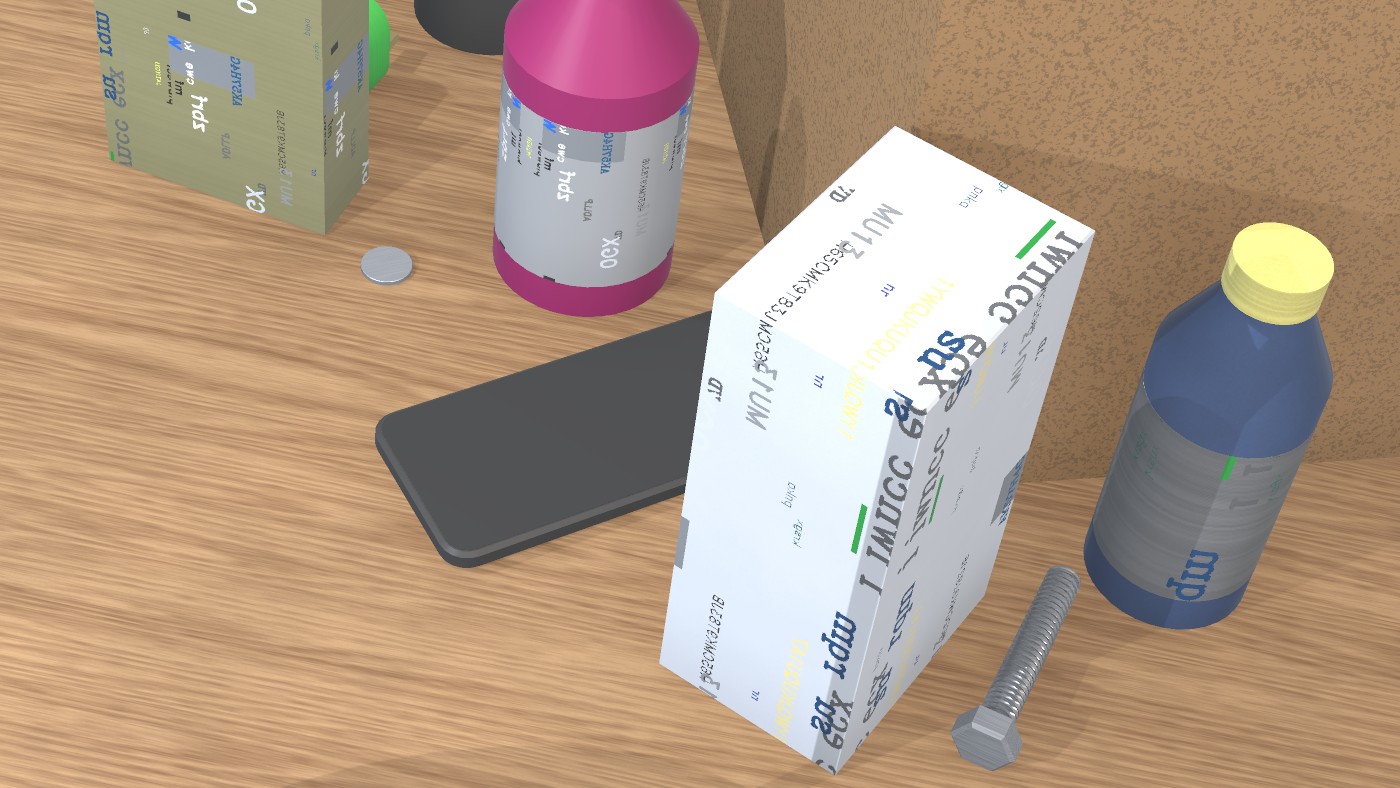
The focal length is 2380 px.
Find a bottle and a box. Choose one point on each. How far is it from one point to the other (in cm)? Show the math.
Bottle: pixel (1215, 435), depth: about 71.6 cm
Box: pixel (863, 439), depth: about 62.9 cm
Offset in the image plane: about 11.2 cm
Depth offset = 71.6 - 62.9 = 8.7 cm
Total distance = sqrt(offset in the image plane^2 + depth offset^2) = sqrt(11.2^2 + 8.7^2) = 14.2 cm
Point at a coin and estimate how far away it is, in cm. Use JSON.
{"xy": [386, 265], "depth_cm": 85.7}
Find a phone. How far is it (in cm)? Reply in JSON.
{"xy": [551, 444], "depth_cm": 79.8}
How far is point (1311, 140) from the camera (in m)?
0.720
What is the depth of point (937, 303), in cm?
63.6
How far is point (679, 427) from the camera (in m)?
0.809
